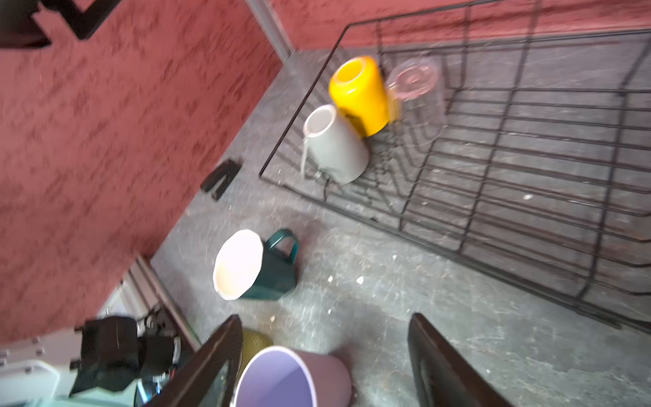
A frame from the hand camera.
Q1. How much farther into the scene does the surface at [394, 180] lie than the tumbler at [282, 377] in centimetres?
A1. 12.1 centimeters

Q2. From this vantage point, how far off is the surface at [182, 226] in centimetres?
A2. 59.1 centimeters

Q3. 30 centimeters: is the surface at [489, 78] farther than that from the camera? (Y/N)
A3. Y

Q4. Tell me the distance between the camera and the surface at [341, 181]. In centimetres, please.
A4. 38.3 centimeters

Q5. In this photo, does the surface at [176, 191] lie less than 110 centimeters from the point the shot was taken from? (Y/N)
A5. Y

